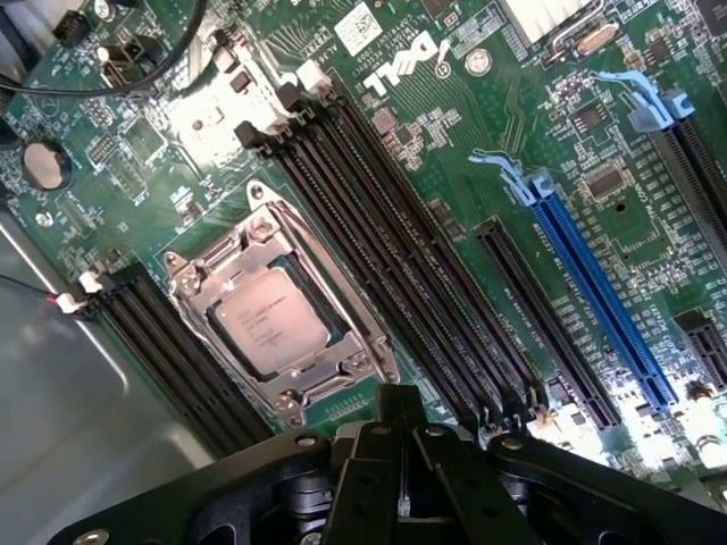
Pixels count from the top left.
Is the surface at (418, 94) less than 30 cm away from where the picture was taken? yes
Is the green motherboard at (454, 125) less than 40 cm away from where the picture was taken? yes
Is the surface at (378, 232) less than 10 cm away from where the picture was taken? no
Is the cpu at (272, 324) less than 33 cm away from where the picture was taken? yes
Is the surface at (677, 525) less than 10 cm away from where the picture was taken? yes
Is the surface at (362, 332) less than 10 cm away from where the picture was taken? no
